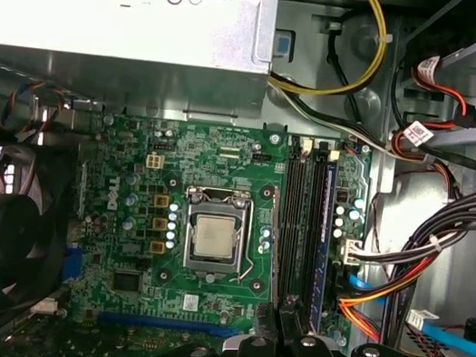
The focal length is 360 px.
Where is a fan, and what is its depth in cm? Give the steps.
Position in the image: (14, 230)
Edge pixels: (19, 144), (19, 309)
Span in the image = 309 − 144 = 165 px
Actual span ≈ 9.1 cm
Depth = focal length × actual span ÷ span in the image = 360 × 9.1 ÷ 165 = 19.9 cm
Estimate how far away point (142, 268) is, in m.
0.284
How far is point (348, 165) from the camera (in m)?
0.287
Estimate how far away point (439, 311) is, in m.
0.311
